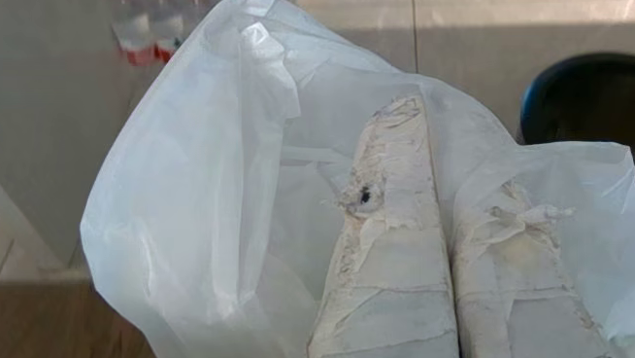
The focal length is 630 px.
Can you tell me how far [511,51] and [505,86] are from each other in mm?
96

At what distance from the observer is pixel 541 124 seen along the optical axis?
24.21 inches

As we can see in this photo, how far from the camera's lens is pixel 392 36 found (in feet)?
3.96

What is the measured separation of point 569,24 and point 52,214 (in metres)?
0.96

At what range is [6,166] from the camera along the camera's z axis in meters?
0.82

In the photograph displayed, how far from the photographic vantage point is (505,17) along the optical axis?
120.5cm

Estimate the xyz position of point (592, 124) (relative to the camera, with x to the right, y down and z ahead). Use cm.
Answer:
(30.7, -6.1, 66.8)

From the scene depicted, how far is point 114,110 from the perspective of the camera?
109.3 centimetres

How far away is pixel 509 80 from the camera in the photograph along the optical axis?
3.590 feet

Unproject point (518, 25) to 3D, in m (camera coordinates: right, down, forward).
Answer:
(0.395, -0.302, 1.188)

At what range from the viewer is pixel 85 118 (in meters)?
1.01

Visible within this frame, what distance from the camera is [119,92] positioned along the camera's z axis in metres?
1.12

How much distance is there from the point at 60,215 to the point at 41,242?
0.161 feet

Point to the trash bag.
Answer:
[201, 190]
